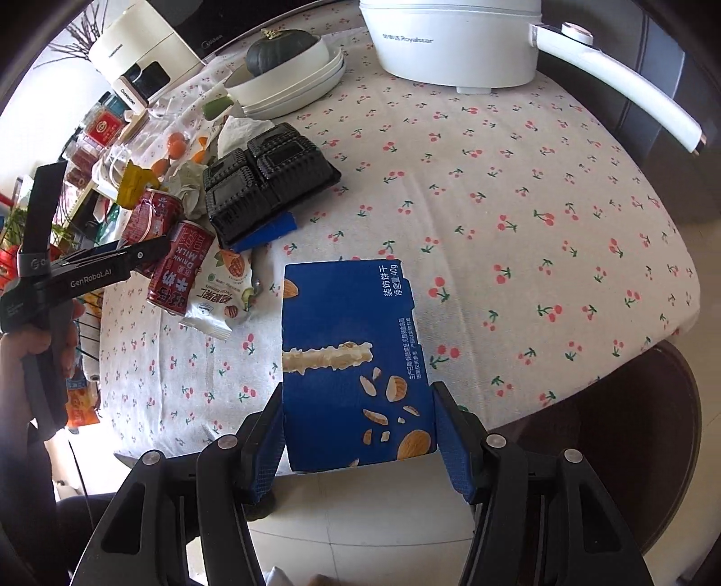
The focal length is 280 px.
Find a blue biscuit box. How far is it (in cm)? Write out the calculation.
Pixel: (351, 360)
Endpoints: (283, 369), (423, 358)
Apparent size = √((423 − 283)² + (369 − 358)²) = 140 px
Real size ≈ 5.7 cm
Depth = focal length × real size / apparent size = 280 × 5.7 / 140 = 11.4 cm
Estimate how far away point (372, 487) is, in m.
0.441
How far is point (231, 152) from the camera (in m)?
0.217
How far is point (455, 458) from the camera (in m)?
0.078
